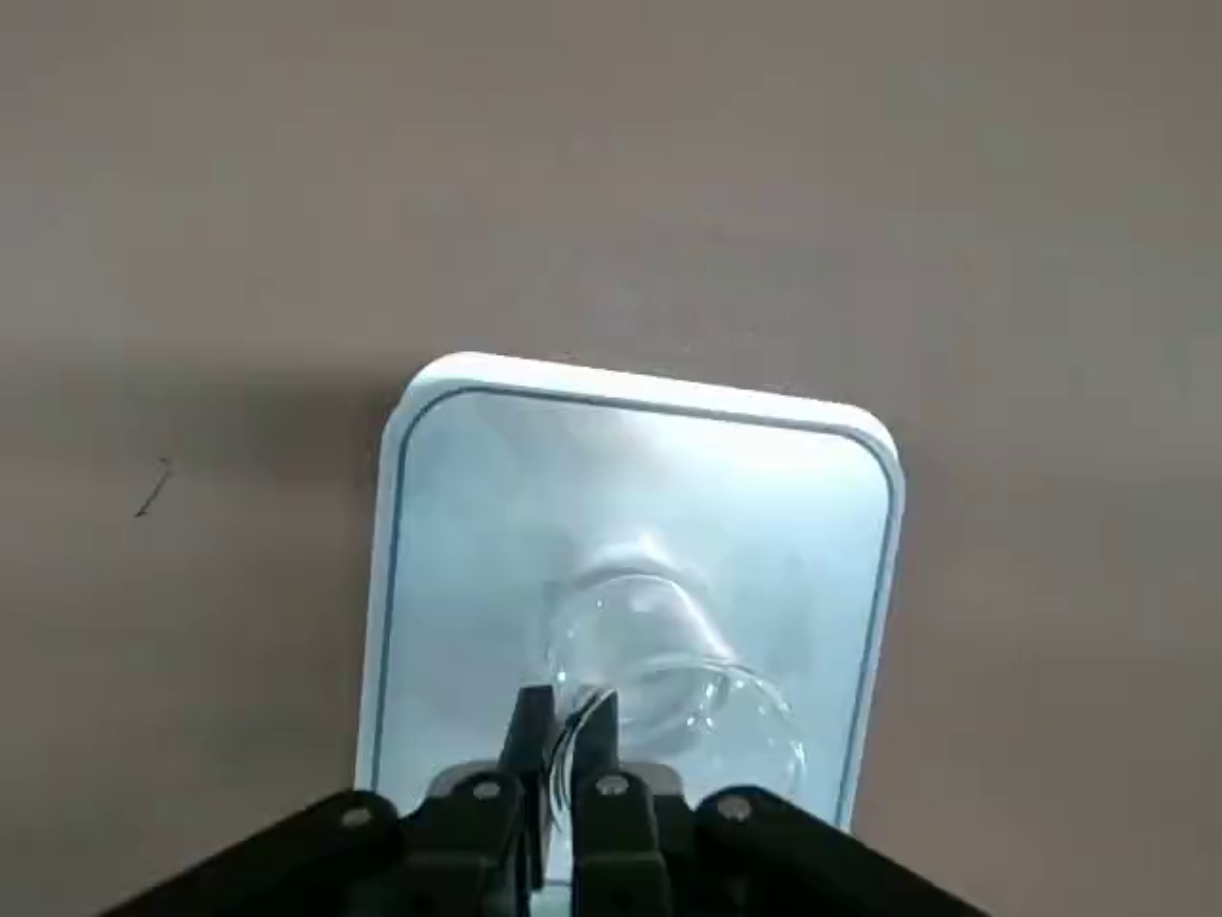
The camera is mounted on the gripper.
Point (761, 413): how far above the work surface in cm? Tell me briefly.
Its height is 2.9 centimeters.
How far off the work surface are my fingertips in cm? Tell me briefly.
The tips are 8.0 centimeters up.
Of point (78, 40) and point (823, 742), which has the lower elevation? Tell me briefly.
It's point (78, 40).
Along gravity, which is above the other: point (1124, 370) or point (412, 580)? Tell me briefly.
It's point (412, 580).
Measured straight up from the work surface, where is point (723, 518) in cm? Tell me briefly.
Its height is 3.1 centimeters.
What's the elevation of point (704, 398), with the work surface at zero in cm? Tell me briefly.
Its height is 2.8 centimeters.
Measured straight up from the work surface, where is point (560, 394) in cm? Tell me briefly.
Its height is 3.0 centimeters.
